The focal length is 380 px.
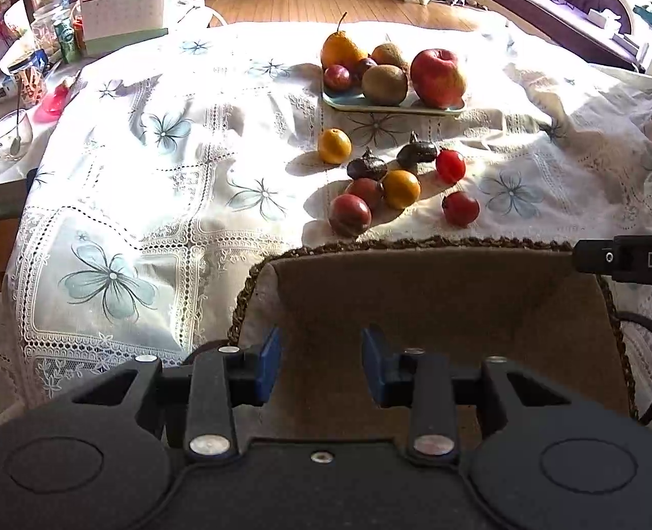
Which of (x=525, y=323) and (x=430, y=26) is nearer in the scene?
(x=525, y=323)

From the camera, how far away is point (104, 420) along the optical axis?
0.204ft

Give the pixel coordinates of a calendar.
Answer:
[123,9]

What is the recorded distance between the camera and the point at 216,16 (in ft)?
3.521

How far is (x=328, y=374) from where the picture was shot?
0.277 meters

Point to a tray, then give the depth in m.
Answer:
(391, 107), 0.440 m

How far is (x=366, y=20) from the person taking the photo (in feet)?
5.767

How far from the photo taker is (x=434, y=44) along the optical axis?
24.13 inches

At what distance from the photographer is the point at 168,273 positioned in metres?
0.305

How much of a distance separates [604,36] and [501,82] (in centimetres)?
111.6

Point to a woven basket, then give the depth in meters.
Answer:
(421, 246), 0.225 meters

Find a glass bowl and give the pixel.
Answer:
(10, 137)

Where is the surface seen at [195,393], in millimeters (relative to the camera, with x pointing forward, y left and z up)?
(80, 29, -29)

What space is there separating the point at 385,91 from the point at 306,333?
0.324 metres

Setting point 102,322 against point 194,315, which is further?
point 194,315

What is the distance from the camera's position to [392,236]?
347 mm

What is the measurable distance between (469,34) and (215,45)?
625 millimetres

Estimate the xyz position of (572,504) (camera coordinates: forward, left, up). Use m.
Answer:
(0.041, -0.038, -0.038)

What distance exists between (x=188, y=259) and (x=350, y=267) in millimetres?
160

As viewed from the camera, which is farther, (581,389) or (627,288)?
(627,288)

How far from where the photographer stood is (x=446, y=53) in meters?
0.419
